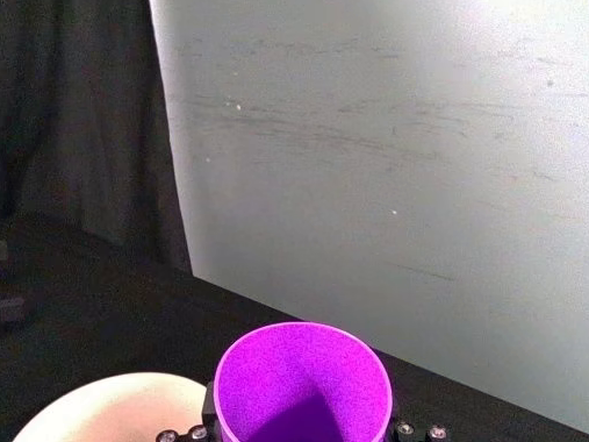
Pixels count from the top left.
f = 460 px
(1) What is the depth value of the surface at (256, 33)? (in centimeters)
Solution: 78.8 centimeters or so.
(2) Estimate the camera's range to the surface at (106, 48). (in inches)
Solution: That's 32.7 inches.
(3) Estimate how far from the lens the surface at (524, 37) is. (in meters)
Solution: 0.579 meters, roughly.
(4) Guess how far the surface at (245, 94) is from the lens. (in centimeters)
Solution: Its depth is about 83.7 centimeters.
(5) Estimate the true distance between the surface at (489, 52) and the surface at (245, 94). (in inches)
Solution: Best guess: 16.2 inches.
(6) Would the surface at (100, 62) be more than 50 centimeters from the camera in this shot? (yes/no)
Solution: Yes.
